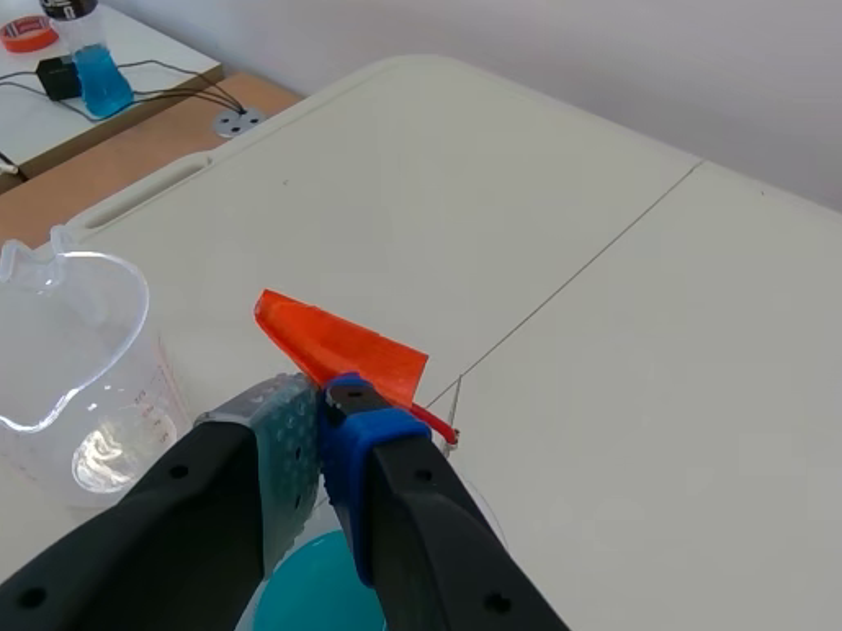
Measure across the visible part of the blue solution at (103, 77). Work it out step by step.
Physical span ~ 5.5 cm
Opposite edges: (82, 88), (117, 70)
Span in pixels = sqrt((117 - 82)**2 + (88 - 70)**2) = 39 px
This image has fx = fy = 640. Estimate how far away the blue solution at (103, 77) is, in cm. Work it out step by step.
Depth = focal length * physical span / span in pixels = 640 * 5.5 / 39 = 90.3 cm
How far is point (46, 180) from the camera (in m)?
0.84
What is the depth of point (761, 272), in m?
0.37
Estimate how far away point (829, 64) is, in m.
0.47
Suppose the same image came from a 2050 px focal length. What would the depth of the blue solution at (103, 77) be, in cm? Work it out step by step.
Depth = focal length * physical span / span in pixels = 2050 * 5.5 / 39 = 289.1 cm
